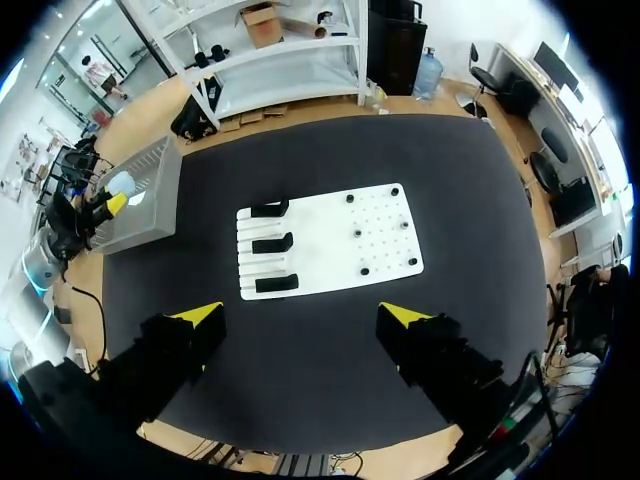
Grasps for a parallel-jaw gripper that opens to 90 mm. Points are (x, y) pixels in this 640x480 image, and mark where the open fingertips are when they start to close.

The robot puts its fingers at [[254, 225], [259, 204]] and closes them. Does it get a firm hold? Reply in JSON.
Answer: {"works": true}

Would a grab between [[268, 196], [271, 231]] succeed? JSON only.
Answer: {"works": true}

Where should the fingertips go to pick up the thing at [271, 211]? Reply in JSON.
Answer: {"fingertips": [[271, 201], [273, 224]]}

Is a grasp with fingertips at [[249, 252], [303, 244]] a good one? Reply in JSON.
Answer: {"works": true}

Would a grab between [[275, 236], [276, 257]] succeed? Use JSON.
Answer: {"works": true}

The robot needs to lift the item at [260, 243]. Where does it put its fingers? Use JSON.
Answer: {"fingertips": [[274, 234], [277, 260]]}

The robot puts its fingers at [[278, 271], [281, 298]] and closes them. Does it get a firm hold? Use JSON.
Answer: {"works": true}

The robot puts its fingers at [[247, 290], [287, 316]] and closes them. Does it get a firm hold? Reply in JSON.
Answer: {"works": false, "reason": "slips"}

